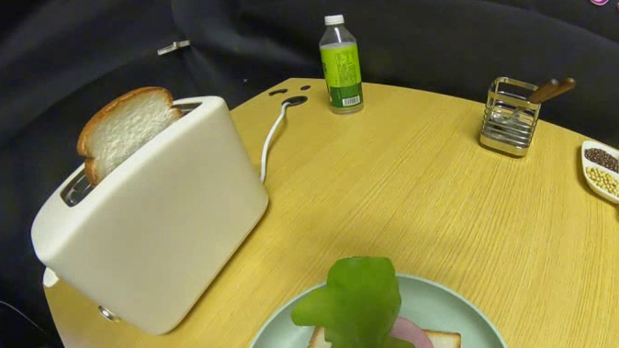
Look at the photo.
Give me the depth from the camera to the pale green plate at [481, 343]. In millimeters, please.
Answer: 159
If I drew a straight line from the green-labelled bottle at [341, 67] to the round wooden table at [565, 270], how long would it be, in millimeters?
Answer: 466
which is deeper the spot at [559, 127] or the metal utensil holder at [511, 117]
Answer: spot at [559, 127]
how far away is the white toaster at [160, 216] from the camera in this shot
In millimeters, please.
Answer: 223
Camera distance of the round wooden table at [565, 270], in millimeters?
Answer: 201
